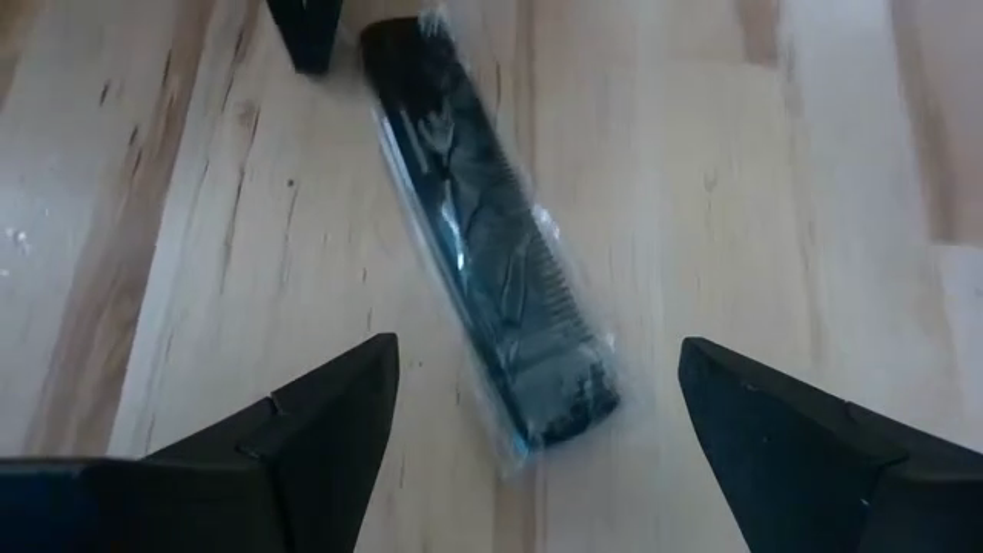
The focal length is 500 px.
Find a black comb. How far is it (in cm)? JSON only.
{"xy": [490, 275], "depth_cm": 12.5}
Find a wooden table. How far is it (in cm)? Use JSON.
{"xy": [799, 200], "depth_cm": 14.4}
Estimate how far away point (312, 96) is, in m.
0.14
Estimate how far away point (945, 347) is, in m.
0.14
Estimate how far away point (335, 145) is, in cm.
13.2
